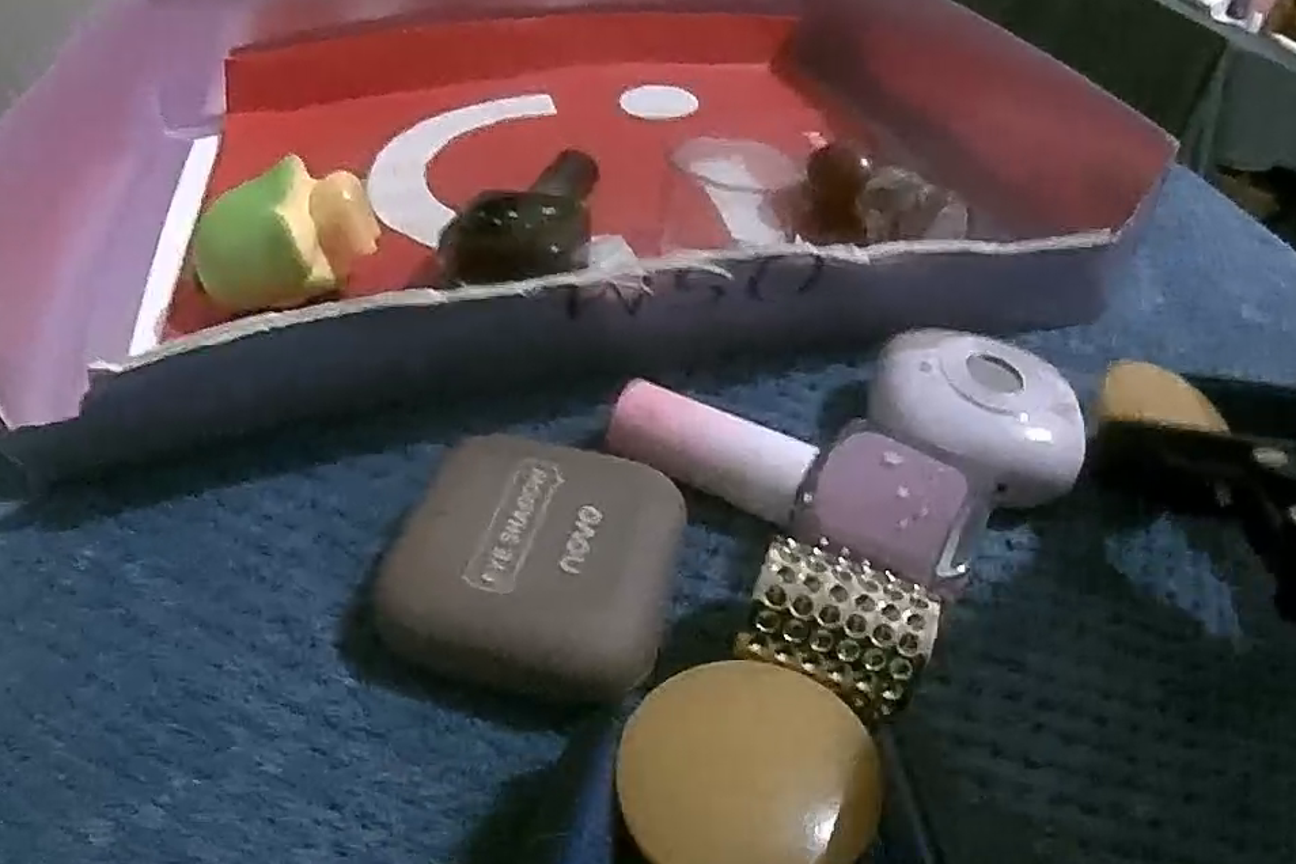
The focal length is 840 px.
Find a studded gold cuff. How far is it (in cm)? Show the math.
Pixel: (848, 629)
Endpoints: (751, 591), (923, 667)
Apparent size = √((923 − 751)² + (667 − 591)²) = 188 px
True size ≈ 3.0 cm
Distance = focal length × true size ÷ apparent size = 840 × 3.0 ÷ 188 = 13.4 cm
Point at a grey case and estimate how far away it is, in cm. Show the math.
Pixel: (527, 567)
Endpoints: (394, 540), (668, 596)
Apparent size = √((668 − 394)² + (596 − 540)²) = 280 px
True size ≈ 4.7 cm
Distance = focal length × true size ÷ apparent size = 840 × 4.7 ÷ 280 = 14.1 cm
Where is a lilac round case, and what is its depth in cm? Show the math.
Pixel: (980, 416)
Endpoints: (887, 345), (1077, 476)
Apparent size = √((1077 − 887)² + (476 − 345)²) = 231 px
True size ≈ 5.2 cm
Distance = focal length × true size ÷ apparent size = 840 × 5.2 ÷ 231 = 18.9 cm
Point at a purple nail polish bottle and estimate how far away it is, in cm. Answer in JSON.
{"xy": [874, 497], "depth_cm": 15.6}
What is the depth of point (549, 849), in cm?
8.6
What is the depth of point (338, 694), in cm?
13.0
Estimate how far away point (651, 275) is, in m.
0.16
